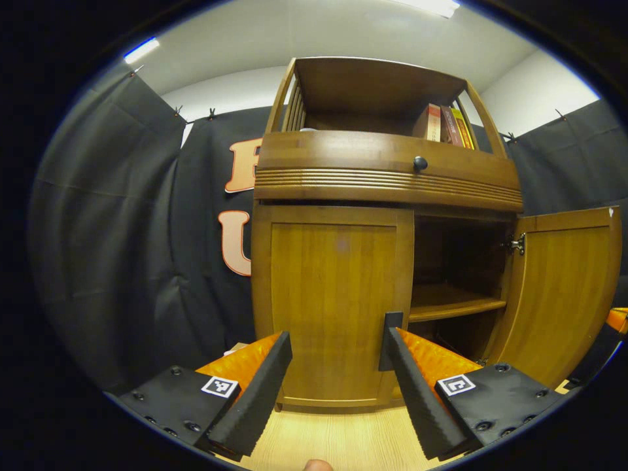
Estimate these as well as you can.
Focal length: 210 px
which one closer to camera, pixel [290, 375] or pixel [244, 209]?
Pixel [290, 375]

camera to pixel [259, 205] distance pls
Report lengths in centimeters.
Approx. 33.9cm

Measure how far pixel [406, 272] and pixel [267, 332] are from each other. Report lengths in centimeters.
Approx. 27.6cm

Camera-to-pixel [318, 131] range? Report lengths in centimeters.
Approx. 32.8cm

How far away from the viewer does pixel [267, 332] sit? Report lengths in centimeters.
Approx. 33.5cm

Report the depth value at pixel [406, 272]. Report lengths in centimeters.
Approx. 32.6cm

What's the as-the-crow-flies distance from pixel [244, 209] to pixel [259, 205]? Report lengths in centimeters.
Approx. 56.5cm

